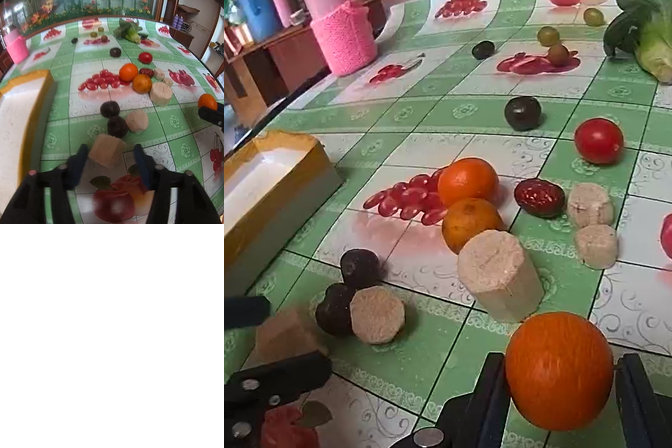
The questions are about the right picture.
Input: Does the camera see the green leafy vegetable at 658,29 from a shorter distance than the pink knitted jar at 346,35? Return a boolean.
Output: True
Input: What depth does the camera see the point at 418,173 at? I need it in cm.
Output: ~29.0 centimeters
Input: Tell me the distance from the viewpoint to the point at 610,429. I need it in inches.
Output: ~5.1 inches
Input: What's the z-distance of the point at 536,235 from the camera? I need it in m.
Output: ~0.212 meters
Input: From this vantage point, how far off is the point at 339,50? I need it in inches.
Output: ~20.3 inches
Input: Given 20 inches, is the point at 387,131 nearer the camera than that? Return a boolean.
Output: True
